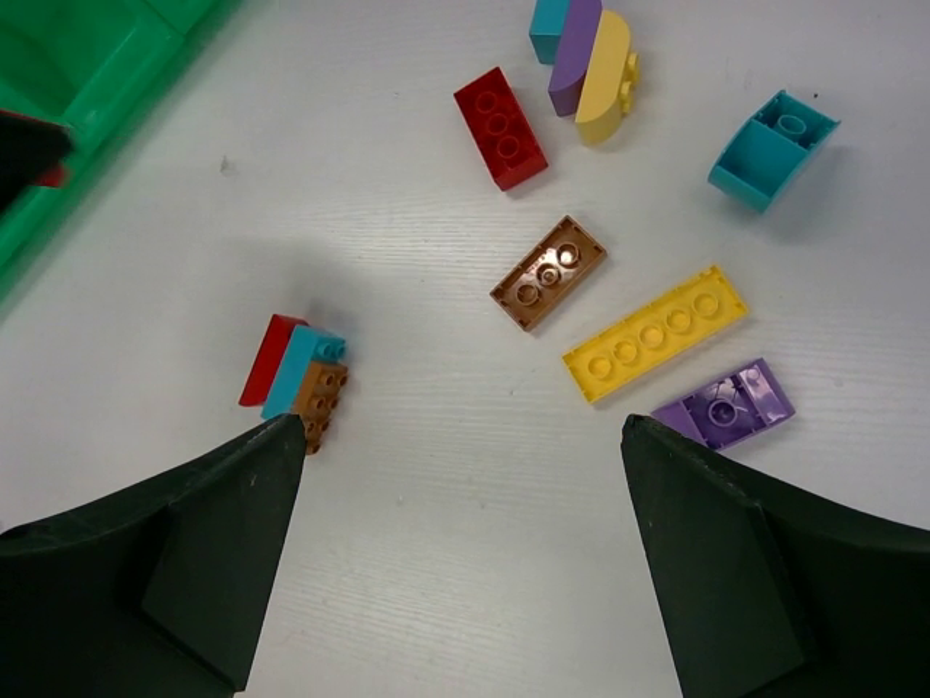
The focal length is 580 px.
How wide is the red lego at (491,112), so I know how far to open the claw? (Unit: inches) 1.3in
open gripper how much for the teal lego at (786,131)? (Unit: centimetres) 3.1cm
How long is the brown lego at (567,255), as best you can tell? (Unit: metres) 0.064m
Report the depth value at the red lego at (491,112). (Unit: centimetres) 33.3cm
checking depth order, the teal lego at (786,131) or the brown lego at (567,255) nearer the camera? the teal lego
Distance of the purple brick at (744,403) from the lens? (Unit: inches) 11.0in
